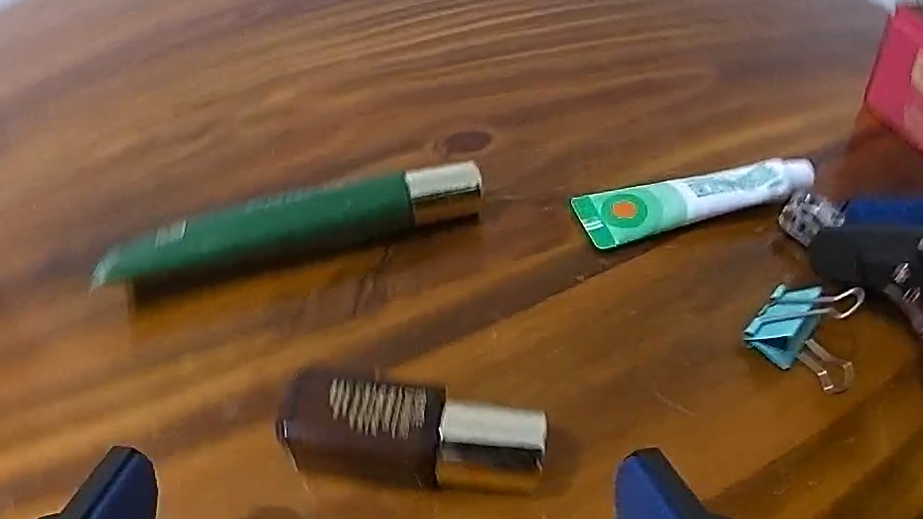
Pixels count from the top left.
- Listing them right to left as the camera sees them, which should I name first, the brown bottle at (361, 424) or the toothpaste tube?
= the toothpaste tube
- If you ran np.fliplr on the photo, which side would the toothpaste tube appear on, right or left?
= left
